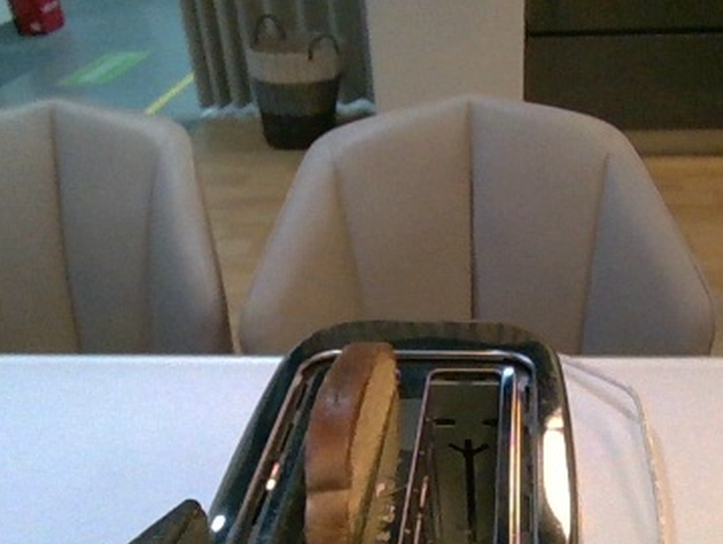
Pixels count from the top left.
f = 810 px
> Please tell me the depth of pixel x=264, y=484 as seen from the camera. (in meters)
0.347 m.
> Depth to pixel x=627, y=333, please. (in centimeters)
84.3 cm.
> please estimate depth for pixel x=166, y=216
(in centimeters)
94.2 cm.
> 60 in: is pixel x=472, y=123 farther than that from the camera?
No.
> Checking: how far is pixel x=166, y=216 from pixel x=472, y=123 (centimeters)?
35.7 cm.
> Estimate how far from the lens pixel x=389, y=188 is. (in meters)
0.900 m.
